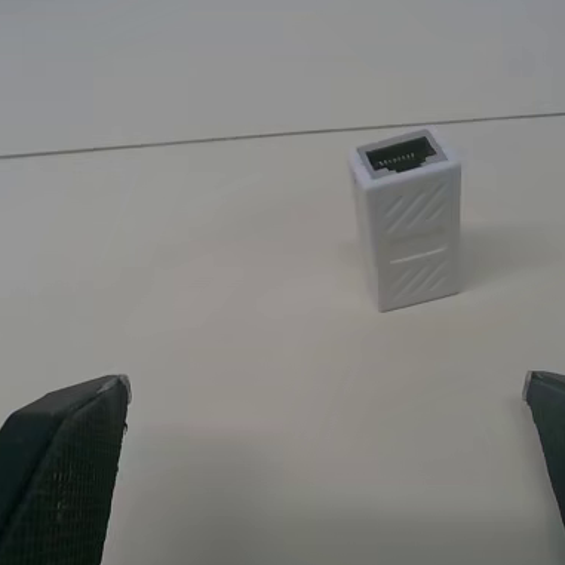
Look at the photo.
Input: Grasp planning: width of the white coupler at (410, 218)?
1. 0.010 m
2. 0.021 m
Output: 2
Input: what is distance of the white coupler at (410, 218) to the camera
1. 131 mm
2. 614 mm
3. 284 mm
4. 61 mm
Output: 1
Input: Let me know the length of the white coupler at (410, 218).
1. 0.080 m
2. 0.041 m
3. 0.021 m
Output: 2
